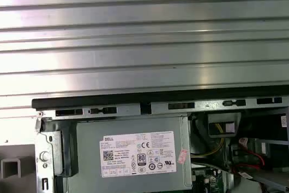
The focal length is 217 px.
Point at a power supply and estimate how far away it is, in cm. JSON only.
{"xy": [134, 156], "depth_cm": 22.4}
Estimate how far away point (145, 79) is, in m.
0.385
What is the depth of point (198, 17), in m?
0.391
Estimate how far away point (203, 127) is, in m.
0.380
